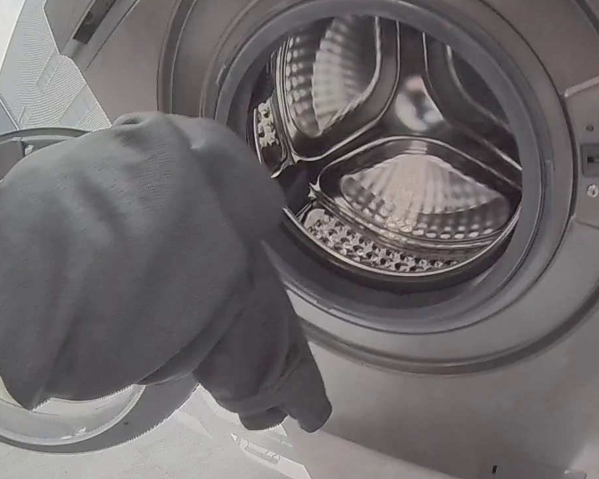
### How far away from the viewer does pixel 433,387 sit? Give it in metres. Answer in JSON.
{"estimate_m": 0.386}

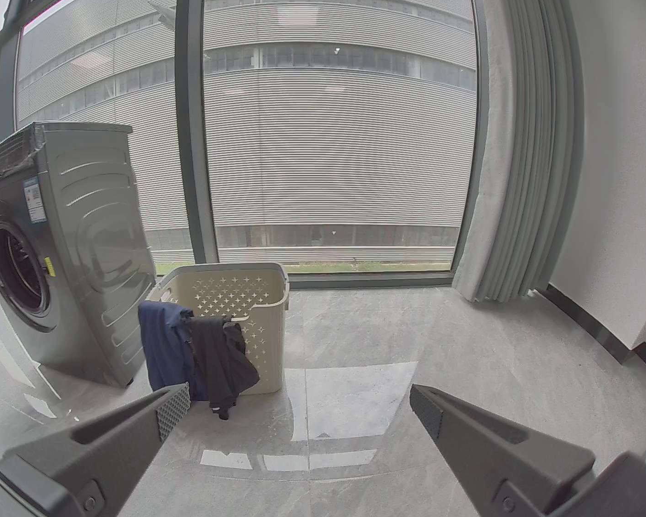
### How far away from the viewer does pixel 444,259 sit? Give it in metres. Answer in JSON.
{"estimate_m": 1.439}

